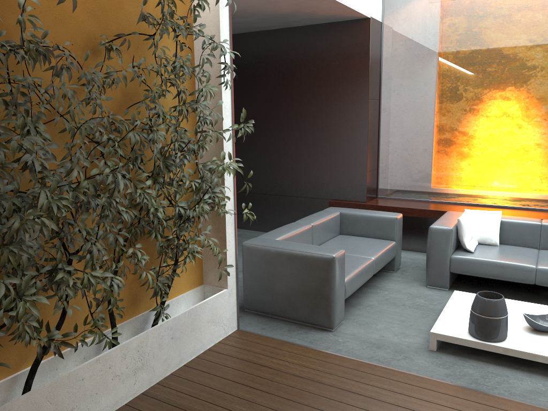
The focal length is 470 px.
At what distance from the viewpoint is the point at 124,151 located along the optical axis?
311 centimetres

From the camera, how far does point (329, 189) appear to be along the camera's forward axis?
265 inches

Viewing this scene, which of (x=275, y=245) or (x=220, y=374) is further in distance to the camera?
(x=275, y=245)

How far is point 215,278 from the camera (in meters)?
3.87

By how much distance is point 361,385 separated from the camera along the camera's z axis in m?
3.13

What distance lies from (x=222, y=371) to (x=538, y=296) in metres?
3.25

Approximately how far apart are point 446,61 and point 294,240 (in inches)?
131

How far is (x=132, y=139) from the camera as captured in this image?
261cm

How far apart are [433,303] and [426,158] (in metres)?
2.55

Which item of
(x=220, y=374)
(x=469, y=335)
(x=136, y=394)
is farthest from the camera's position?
(x=469, y=335)

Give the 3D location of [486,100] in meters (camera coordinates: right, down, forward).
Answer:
(2.67, -1.31, 5.95)

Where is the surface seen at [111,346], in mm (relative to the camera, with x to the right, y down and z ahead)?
(-1010, 874, 2940)

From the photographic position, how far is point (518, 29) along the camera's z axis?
223 inches

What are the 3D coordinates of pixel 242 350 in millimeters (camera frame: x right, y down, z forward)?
(-242, 1106, 3614)

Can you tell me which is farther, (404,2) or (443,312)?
(404,2)

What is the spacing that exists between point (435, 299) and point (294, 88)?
3.59m

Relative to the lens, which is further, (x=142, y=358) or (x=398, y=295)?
(x=398, y=295)

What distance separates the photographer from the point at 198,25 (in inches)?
140

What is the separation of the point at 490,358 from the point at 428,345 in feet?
1.43

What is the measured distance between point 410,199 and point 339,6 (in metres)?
2.77

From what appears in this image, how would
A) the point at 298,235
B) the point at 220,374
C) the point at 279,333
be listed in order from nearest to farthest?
the point at 220,374, the point at 279,333, the point at 298,235

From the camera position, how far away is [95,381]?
9.00 feet

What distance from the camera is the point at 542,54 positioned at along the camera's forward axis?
5.57 meters
